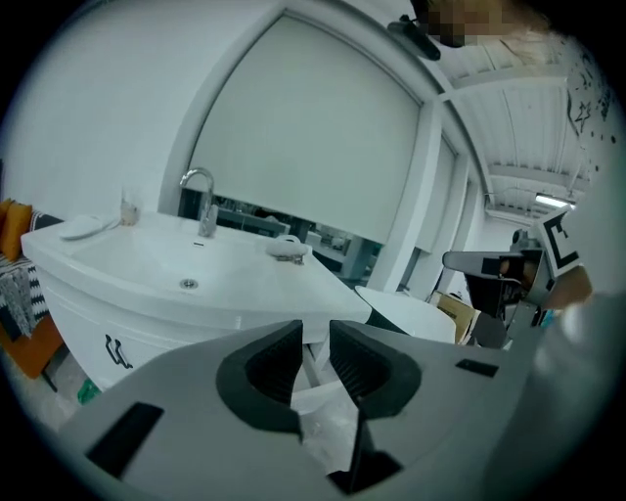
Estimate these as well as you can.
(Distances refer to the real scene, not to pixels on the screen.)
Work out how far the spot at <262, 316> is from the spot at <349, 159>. 100.3 cm.
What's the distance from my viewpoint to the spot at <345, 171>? 88.3 cm.
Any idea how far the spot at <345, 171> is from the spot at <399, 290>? 158.9 cm.
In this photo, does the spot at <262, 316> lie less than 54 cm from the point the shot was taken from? Yes.
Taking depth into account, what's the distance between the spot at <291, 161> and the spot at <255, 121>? 29.9 cm.
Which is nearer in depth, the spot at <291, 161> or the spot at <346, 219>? The spot at <291, 161>.
